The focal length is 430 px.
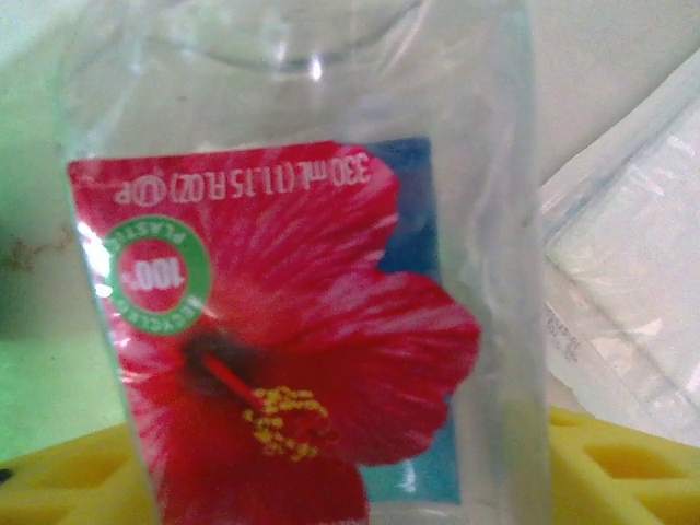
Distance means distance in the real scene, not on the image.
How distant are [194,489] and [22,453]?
0.08 metres

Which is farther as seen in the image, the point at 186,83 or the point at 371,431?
the point at 186,83

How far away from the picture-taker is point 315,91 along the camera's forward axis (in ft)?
0.29

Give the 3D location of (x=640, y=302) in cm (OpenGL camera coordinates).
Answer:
(6.7, -0.9, -9.9)

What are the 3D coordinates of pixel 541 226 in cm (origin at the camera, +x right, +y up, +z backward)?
(4.3, 0.8, -9.6)

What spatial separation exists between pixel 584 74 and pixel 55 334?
5.14 inches

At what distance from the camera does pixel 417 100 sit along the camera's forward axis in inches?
3.55

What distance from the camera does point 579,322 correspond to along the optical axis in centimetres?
10.0

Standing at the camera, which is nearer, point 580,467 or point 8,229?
point 580,467

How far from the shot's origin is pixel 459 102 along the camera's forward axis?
0.09 meters

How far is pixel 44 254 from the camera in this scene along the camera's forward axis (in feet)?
0.31

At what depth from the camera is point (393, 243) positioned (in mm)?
58

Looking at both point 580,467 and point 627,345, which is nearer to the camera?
point 580,467

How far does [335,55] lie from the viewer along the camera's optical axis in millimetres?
88

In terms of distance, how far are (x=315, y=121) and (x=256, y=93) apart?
0.044ft

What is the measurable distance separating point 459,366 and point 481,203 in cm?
4.8

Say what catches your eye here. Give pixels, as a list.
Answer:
- clear bottle (306,328)

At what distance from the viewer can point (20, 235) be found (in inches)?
3.66
